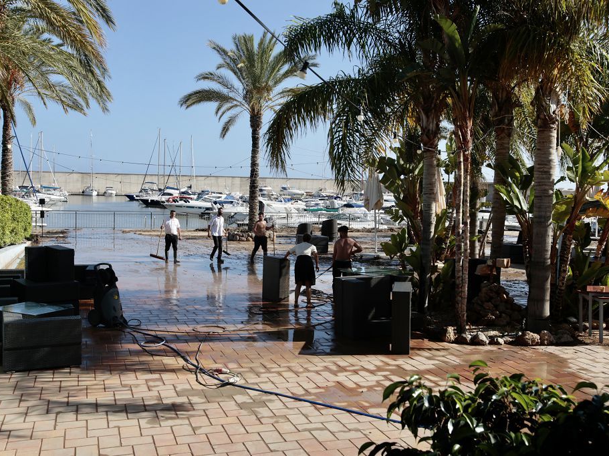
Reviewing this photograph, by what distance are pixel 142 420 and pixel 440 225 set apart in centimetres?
827

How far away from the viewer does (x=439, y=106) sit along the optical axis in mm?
11071

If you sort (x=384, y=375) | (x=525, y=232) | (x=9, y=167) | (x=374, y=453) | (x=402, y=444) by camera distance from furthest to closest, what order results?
(x=9, y=167) → (x=525, y=232) → (x=384, y=375) → (x=402, y=444) → (x=374, y=453)

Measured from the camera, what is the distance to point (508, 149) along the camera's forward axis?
12.8 m

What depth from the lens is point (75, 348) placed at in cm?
715

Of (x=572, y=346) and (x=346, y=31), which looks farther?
(x=346, y=31)

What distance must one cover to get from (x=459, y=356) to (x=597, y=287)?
275 cm

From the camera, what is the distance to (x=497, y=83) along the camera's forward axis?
10270mm

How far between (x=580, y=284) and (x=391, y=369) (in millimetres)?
4409

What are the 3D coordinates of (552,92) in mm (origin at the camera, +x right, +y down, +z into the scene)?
(3700, -2026, 9286)

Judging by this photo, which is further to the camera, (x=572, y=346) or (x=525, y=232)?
(x=525, y=232)

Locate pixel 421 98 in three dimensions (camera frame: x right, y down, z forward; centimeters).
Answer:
(207, -229, 1097)

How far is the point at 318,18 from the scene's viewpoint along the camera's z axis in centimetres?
1163

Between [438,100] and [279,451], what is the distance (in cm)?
765

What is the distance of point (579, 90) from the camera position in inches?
345

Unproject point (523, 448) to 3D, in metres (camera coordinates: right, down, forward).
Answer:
(0.88, 0.88, 2.49)

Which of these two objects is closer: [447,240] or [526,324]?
[526,324]

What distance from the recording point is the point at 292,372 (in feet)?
23.9

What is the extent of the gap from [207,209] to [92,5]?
145 feet

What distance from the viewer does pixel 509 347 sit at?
889cm

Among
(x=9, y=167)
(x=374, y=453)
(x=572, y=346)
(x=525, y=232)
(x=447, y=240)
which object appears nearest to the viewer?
(x=374, y=453)

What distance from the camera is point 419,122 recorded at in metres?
11.8

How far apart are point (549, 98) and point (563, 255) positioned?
258 centimetres
